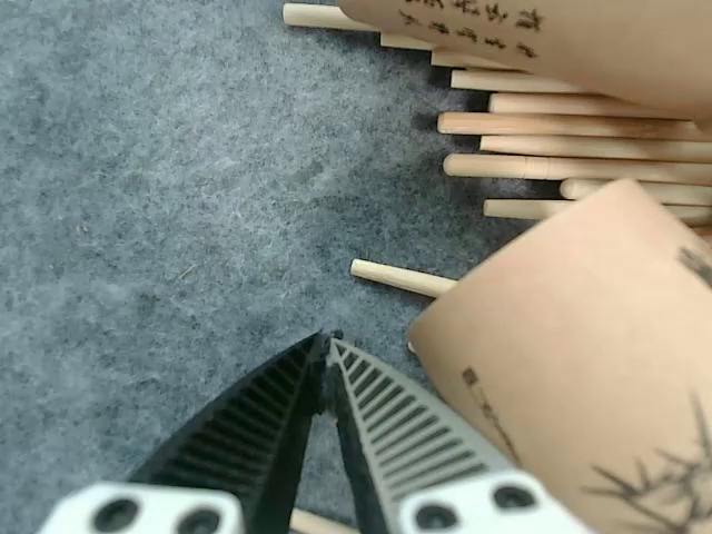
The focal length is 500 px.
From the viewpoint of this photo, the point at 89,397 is 5.5 inches away.
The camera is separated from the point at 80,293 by 5.6 inches.
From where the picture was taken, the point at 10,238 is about 5.8 inches away.
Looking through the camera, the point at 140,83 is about 5.8 inches away.
